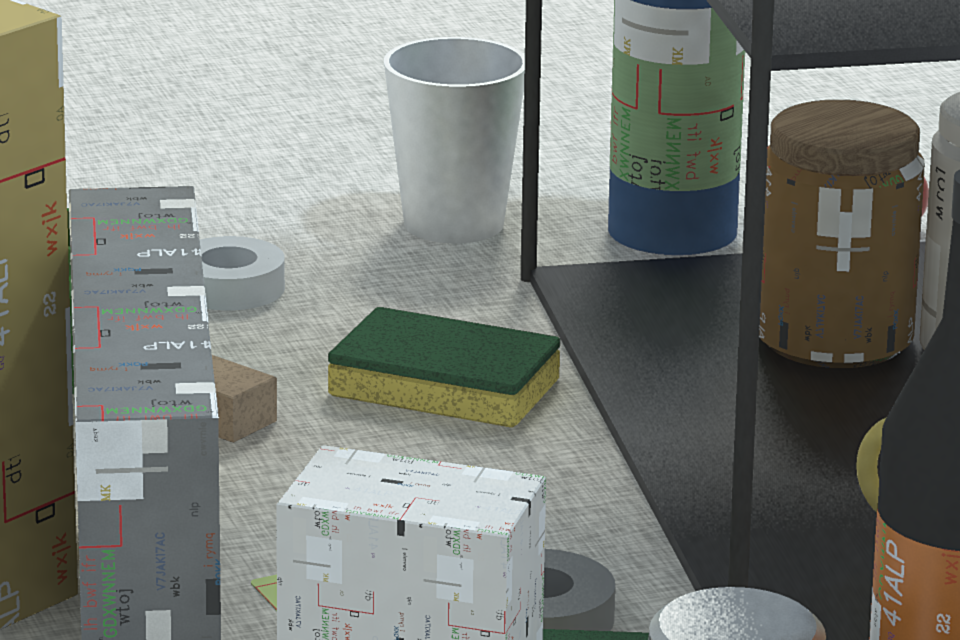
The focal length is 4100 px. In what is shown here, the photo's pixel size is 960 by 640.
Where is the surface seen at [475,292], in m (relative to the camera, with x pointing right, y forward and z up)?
(-0.003, 2.313, 0.016)

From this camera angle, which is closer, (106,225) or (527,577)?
(527,577)

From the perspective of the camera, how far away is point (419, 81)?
7.655 ft

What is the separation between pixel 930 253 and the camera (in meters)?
2.19

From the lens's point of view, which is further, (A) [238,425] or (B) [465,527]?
(A) [238,425]

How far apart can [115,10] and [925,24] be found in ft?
3.33

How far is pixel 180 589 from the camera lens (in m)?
1.75

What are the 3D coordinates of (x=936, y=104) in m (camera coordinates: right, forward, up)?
(0.290, 2.601, 0.137)

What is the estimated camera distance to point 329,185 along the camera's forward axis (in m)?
2.46

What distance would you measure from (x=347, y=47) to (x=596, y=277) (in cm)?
42.6

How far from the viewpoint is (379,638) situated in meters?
1.71

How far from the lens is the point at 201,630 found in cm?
176.4

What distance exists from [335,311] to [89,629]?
55.2 centimetres

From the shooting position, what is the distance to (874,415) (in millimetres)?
2152

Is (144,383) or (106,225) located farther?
(106,225)

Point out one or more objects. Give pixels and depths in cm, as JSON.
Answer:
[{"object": "cup", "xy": [454, 133], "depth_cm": 234.2}]

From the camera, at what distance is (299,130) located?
2.54m

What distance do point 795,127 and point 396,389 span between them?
255mm
